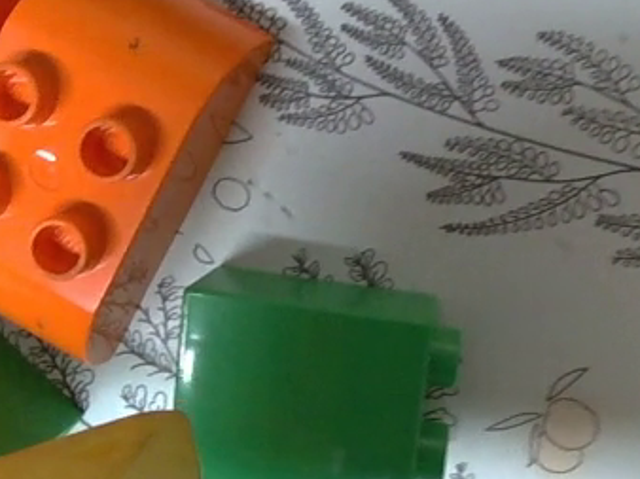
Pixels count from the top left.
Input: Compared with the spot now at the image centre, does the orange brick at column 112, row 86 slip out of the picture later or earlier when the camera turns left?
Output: Later.
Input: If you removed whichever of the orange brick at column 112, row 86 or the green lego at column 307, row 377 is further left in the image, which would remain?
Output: The green lego.
